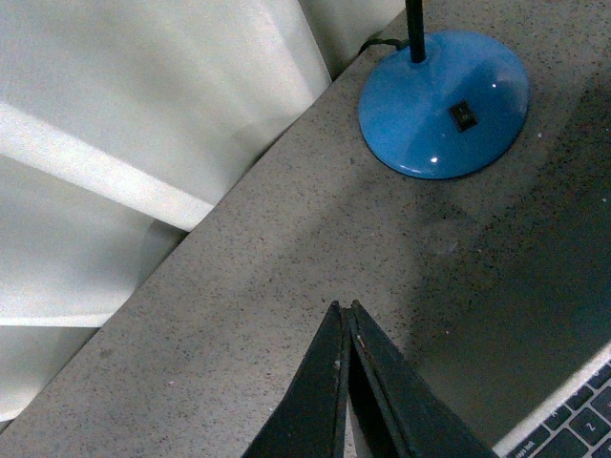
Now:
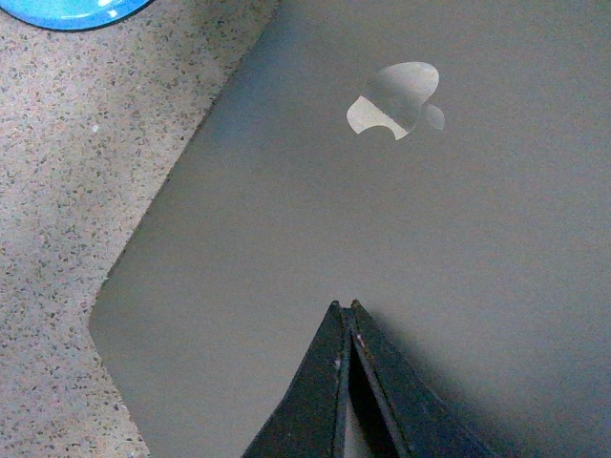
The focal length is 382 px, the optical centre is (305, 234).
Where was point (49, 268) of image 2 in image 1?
hidden
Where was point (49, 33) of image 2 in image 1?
[404, 177]
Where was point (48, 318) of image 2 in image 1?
hidden
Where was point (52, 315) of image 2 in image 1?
hidden
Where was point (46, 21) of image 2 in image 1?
[409, 172]
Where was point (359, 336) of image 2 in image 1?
on the gripper
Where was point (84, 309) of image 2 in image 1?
hidden
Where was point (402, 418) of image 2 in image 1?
on the gripper
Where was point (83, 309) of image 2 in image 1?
hidden
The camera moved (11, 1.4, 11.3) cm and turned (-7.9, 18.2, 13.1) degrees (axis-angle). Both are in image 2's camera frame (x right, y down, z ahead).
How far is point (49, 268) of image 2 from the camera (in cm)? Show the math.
Same point in image 1: hidden, so can't triangulate
Depth ≈ 20.4 cm
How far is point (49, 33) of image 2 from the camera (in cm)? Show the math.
Same point in image 1: (404, 177)
Lens distortion: small
Corrected for the turn = (404, 177) rotated by (7.9, -18.2, -13.1) degrees = (261, 116)
Parallax in x = 261 - 49 = 212 px
Pixels from centre = 261 - 305 = -44 px
Depth = (focal length · move right - pixels from centre · move ahead) / parallax = (382 · 11 - (-44) · 11.3) / 212 = (4202 - (-497.2)) / 212 = 4699.2 / 212 = 22.2 cm
